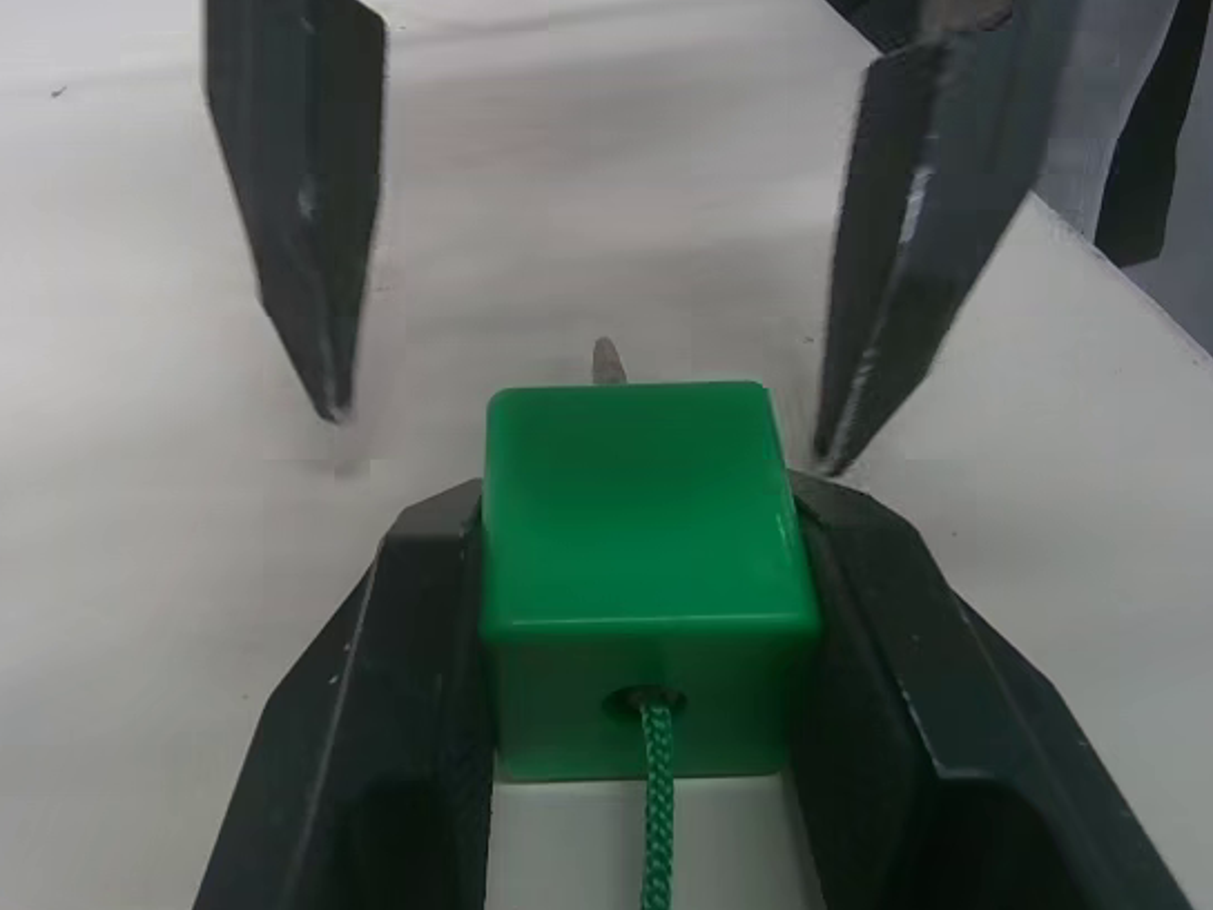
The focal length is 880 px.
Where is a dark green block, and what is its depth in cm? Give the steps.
Pixel: (647, 556)
Endpoints: (485, 585), (809, 577)
Size in pixels = sqrt((809 - 485)^2 + (585 - 577)^2) = 324 px
Physical size: about 2.7 cm
Distance from the camera = focal length * physical size / size in pixels = 880 * 2.7 / 324 = 7.3 cm
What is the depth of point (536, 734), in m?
0.080
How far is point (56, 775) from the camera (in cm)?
9.5
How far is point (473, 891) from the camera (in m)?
0.066
